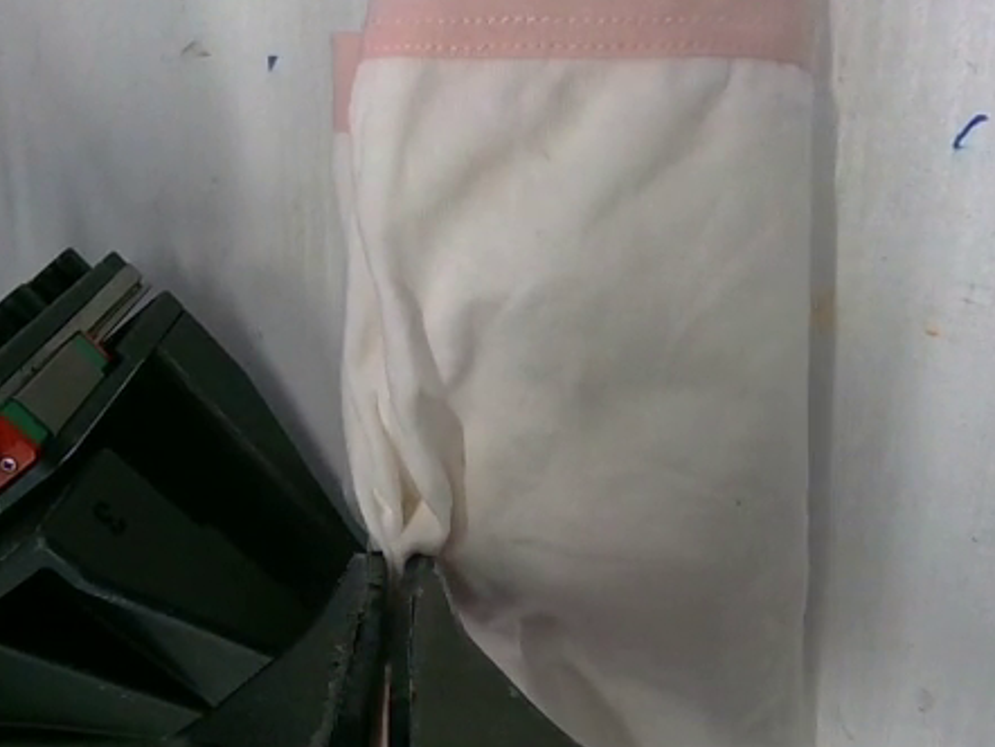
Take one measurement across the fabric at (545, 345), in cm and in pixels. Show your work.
Real size ≈ 7.5 cm
Edge pixels: (345, 345), (807, 345)
Size in the image = 807 - 345 = 462 px
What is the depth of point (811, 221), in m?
0.130
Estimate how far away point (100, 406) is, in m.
0.130
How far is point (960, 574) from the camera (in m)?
0.130
